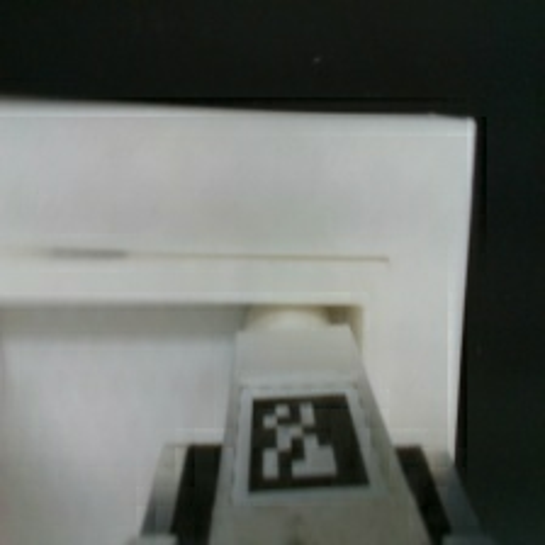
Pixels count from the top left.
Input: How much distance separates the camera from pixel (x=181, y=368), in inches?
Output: 5.4 in
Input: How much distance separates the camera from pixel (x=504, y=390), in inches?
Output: 5.4 in
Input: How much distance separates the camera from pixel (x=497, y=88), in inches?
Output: 4.9 in
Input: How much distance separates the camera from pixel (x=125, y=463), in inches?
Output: 5.5 in
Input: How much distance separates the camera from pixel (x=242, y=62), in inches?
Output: 4.8 in
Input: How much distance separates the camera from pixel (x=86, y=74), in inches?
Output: 4.8 in
